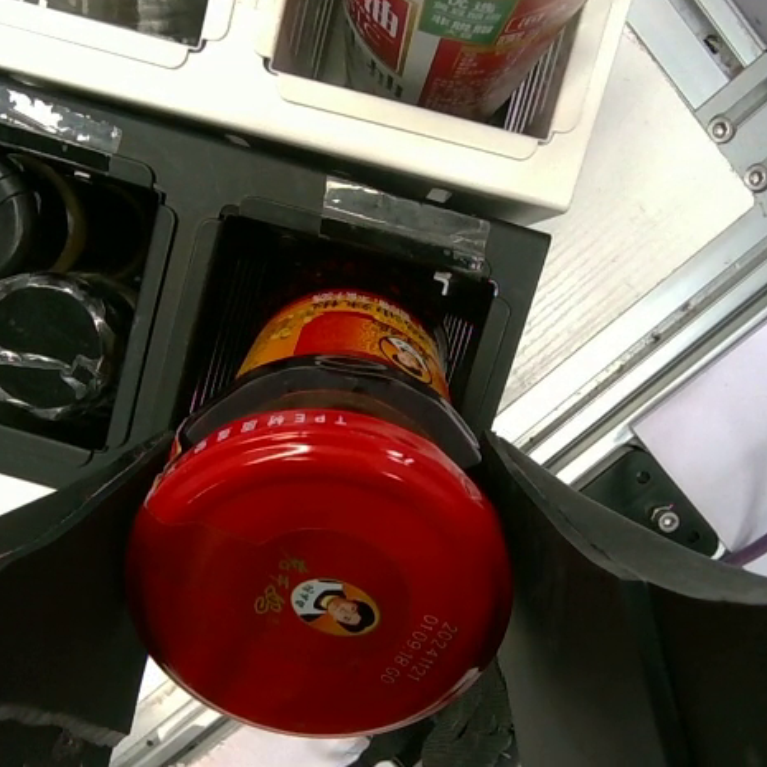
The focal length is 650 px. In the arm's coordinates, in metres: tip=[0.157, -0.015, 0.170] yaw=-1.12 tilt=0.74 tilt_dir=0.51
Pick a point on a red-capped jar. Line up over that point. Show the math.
Red-capped jar: pixel (324, 578)
Spot straight below the gripper: (332, 452)
Gap right in the picture ≈ 0.004 m
Gap up in the picture ≈ -0.006 m
Picture right, in the arm's axes = (cos(yaw), sin(yaw)) = (cos(-1.12), sin(-1.12)) = (0.436, -0.900)
Picture up, in the arm's axes = (-sin(yaw), cos(yaw)) = (0.900, 0.436)
Move = gap right × picture right + gap up × picture up = 0.004 × (0.436, -0.900) + (-0.006) × (0.900, 0.436) = (-0.004, -0.006) m
New position = tip + move = (0.157, -0.015) + (-0.004, -0.006) = (0.153, -0.021) m
Distance to move = √((-0.004)² + (-0.006)²) = 0.007 m
Already lined up (within 0.02 m)? 0.007 < 0.02, so yes
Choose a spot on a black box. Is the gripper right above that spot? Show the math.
Black box: pixel (517, 271)
Spot straight below the gripper: (332, 452)
Gap right in the picture ≈ 0.046 m
Gap up in the picture ≈ 0.042 m
Picture right, in the arm's axes = (cos(yaw), sin(yaw)) = (cos(-1.12), sin(-1.12)) = (0.436, -0.900)
Picture up, in the arm's axes = (-sin(yaw), cos(yaw)) = (0.900, 0.436)
Move = gap right × picture right + gap up × picture up = 0.046 × (0.436, -0.900) + 0.042 × (0.900, 0.436) = (0.058, -0.023) m
New position = tip + move = (0.157, -0.015) + (0.058, -0.023) = (0.215, -0.038) m
Distance to move = √(0.058² + (-0.023)²) = 0.062 m
Lined up (within 0.02 m)? 0.062 ≥ 0.02, so no
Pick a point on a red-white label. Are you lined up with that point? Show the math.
Red-white label: pixel (467, 25)
Spot straight below the gripper: (332, 452)
Gap right in the picture ≈ 0.028 m
Gap up in the picture ≈ 0.093 m
Picture right, in the arm's axes = (cos(yaw), sin(yaw)) = (cos(-1.12), sin(-1.12)) = (0.436, -0.900)
Picture up, in the arm's axes = (-sin(yaw), cos(yaw)) = (0.900, 0.436)
Move = gap right × picture right + gap up × picture up = 0.028 × (0.436, -0.900) + 0.093 × (0.900, 0.436) = (0.096, 0.015) m
New position = tip + move = (0.157, -0.015) + (0.096, 0.015) = (0.253, 0.000) m
Distance to move = √(0.096² + 0.015²) = 0.097 m
Lined up (within 0.02 m)? 0.097 ≥ 0.02, so no
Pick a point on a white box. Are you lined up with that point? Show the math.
White box: pixel (376, 134)
Spot straight below the gripper: (332, 452)
Gap right in the picture ≈ 0.008 m
Gap up in the picture ≈ 0.077 m
Picture right, in the arm's axes = (cos(yaw), sin(yaw)) = (cos(-1.12), sin(-1.12)) = (0.436, -0.900)
Picture up, in the arm's axes = (-sin(yaw), cos(yaw)) = (0.900, 0.436)
Move = gap right × picture right + gap up × picture up = 0.008 × (0.436, -0.900) + 0.077 × (0.900, 0.436) = (0.073, 0.026) m
New position = tip + move = (0.157, -0.015) + (0.073, 0.026) = (0.230, 0.011) m
Distance to move = √(0.073² + 0.026²) = 0.077 m
Lined up (within 0.02 m)? 0.077 ≥ 0.02, so no
